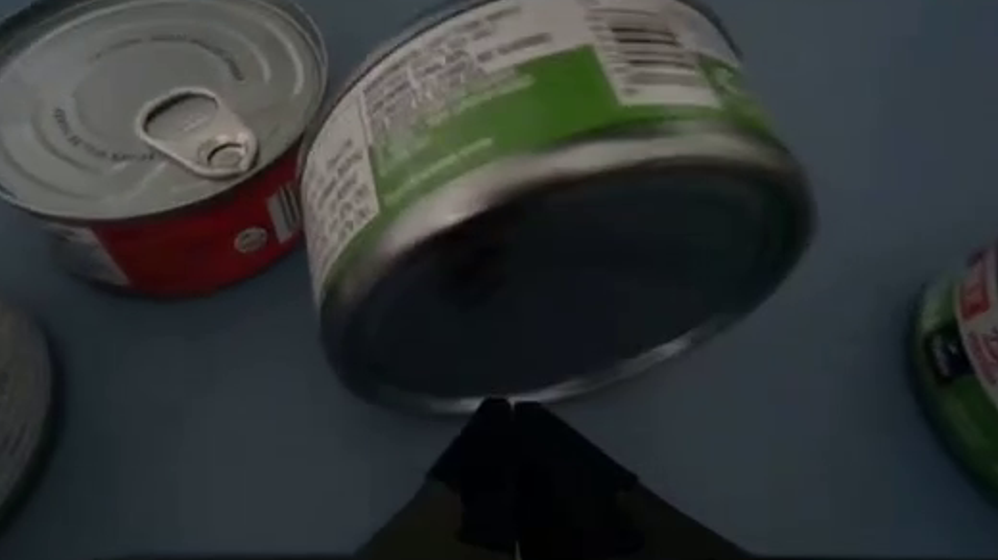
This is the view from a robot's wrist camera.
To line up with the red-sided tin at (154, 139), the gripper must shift left.
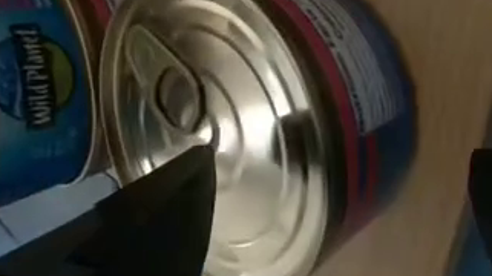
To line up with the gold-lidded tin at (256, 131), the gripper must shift left.
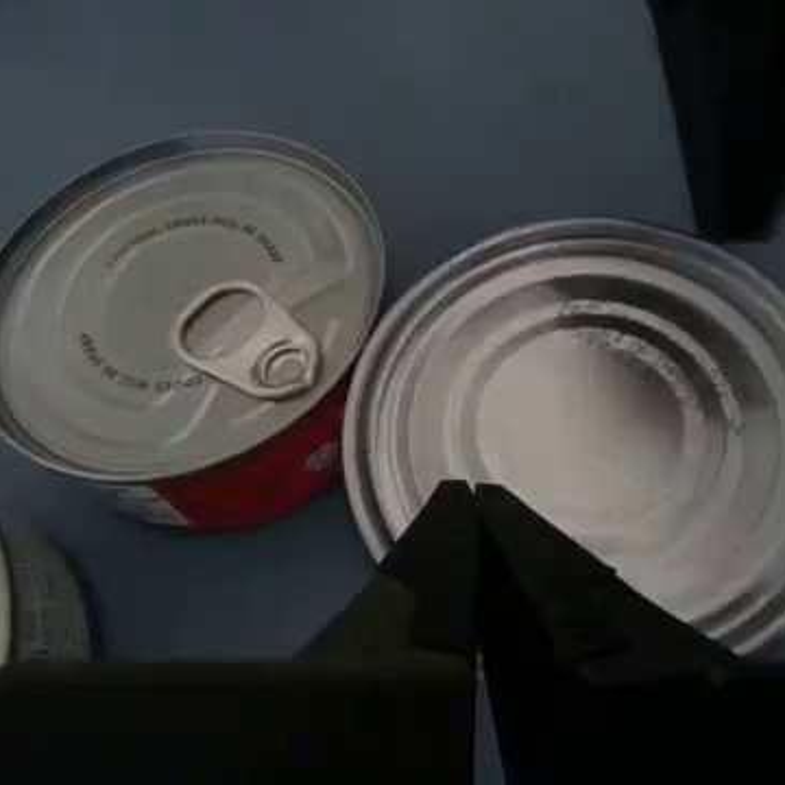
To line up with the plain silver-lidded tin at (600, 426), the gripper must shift right.
